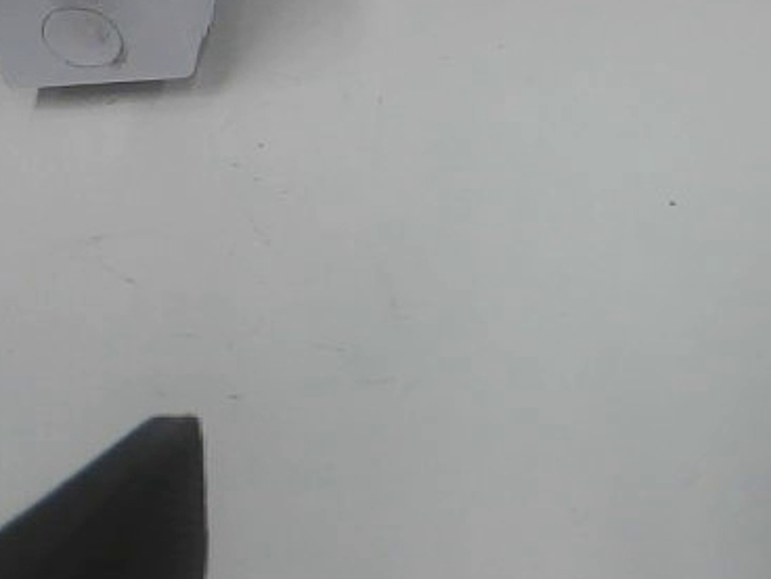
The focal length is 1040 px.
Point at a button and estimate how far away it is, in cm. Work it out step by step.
Position in the image: (82, 36)
Edge pixels: (45, 37), (120, 37)
Size in pixels = 120 - 45 = 75 px
True size: about 3.5 cm
Distance = focal length * true size / size in pixels = 1040 * 3.5 / 75 = 48.5 cm
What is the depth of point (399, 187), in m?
0.488
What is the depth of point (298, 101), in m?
0.532
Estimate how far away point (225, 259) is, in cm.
46.4
